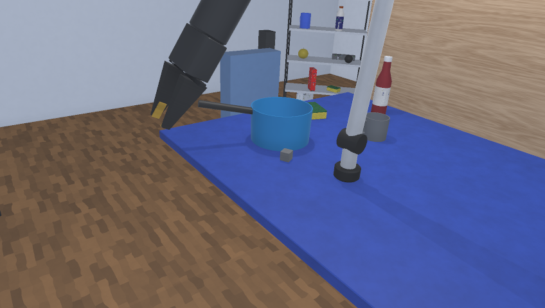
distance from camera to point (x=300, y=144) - 117.8 centimetres
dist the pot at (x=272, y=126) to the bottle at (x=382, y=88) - 57.5 centimetres
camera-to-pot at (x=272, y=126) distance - 112.9 centimetres
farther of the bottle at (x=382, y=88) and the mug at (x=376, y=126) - The bottle
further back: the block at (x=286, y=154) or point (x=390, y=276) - The block at (x=286, y=154)
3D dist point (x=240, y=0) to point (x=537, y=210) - 89.8 centimetres
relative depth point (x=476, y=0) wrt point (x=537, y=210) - 41.4 centimetres
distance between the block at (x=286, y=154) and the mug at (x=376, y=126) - 35.6 centimetres
